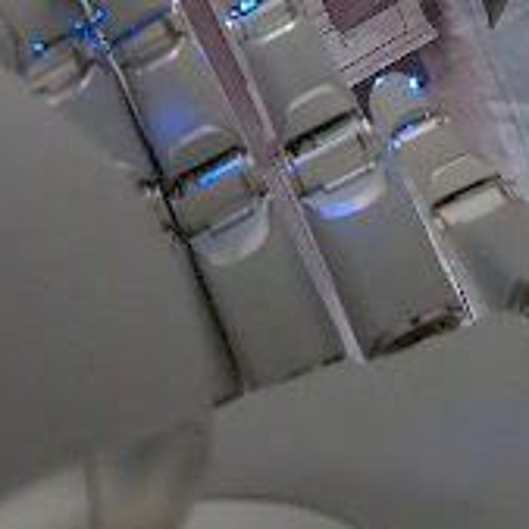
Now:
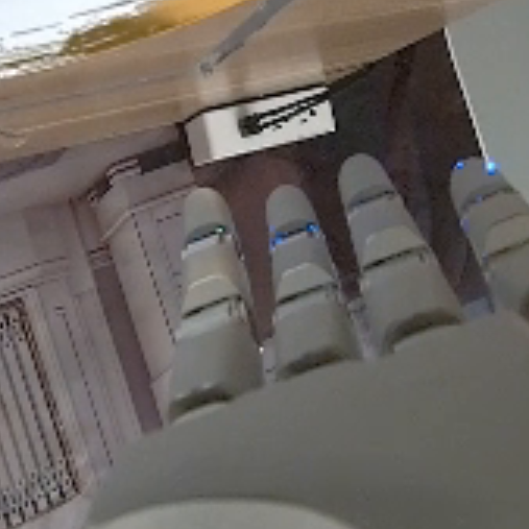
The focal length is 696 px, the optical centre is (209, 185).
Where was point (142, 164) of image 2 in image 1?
out of view
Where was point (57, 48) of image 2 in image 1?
out of view
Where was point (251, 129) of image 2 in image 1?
out of view
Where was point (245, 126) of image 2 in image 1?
out of view
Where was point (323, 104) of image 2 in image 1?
out of view
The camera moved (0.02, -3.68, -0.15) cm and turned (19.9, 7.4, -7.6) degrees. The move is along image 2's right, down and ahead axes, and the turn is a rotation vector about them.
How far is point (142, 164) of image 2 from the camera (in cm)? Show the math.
In image 1: out of view, so can't triangulate
Depth by eye: about 75.6 cm
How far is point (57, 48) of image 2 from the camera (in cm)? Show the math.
In image 1: out of view, so can't triangulate
Depth by eye: about 27.0 cm
